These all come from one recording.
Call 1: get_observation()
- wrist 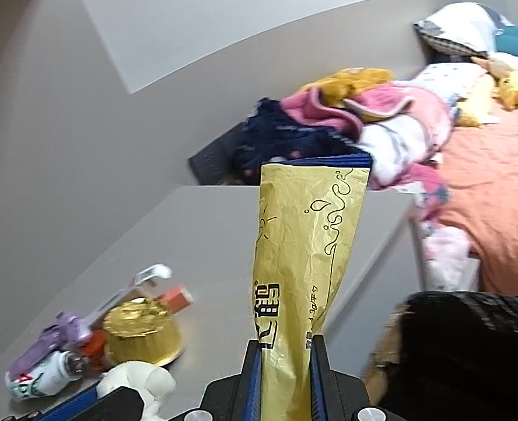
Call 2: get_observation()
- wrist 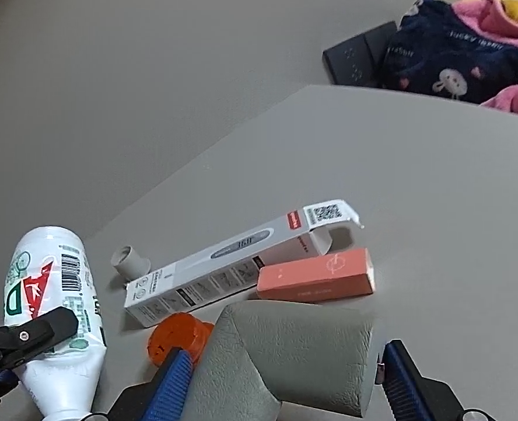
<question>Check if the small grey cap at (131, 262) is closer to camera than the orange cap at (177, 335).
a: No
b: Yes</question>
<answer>a</answer>
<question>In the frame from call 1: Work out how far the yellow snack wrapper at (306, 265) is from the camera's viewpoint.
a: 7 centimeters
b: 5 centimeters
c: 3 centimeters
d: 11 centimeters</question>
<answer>d</answer>
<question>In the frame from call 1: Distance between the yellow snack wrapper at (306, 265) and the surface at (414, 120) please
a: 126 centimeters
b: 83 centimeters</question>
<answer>b</answer>
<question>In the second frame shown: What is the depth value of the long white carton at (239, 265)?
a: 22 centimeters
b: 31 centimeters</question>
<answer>a</answer>
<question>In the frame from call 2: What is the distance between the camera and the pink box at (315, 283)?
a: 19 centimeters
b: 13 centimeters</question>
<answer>a</answer>
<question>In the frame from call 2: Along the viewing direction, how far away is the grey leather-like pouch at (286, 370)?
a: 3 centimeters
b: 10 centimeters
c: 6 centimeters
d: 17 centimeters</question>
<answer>b</answer>
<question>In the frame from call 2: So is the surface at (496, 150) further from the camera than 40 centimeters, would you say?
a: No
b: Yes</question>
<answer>a</answer>
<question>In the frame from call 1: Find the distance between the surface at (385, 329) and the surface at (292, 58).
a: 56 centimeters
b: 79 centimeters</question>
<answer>b</answer>
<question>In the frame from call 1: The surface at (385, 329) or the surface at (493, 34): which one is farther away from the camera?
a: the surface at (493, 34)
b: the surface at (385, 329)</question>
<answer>a</answer>
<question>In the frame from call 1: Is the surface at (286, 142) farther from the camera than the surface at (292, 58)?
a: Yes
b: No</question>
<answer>b</answer>
